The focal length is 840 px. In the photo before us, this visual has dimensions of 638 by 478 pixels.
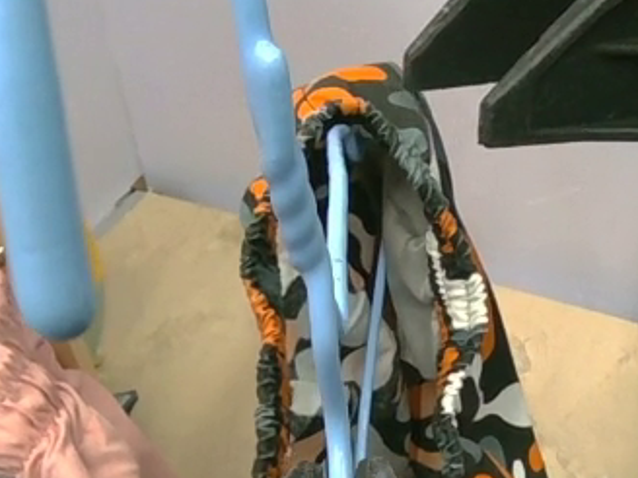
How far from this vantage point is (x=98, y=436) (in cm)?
30.7

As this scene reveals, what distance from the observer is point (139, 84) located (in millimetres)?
1060

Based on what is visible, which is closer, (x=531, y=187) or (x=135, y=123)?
(x=531, y=187)

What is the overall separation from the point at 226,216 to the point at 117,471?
76.3cm

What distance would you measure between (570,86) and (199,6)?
0.791m

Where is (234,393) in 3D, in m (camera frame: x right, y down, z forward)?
(-0.082, 0.154, 0.824)

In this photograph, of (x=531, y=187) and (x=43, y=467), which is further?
(x=531, y=187)

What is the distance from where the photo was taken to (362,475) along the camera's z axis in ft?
0.415

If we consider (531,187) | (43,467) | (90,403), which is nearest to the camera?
(43,467)

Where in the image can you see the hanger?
(323,348)

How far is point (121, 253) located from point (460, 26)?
0.804m

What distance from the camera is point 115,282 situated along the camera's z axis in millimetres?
970

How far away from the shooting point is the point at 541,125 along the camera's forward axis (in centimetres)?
21.9

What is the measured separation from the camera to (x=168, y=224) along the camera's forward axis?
105.5 cm

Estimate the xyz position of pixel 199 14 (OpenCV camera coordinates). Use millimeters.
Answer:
(-127, -241, 958)

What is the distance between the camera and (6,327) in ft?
1.137

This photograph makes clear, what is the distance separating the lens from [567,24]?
0.211m

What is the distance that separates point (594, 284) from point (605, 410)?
0.586 ft
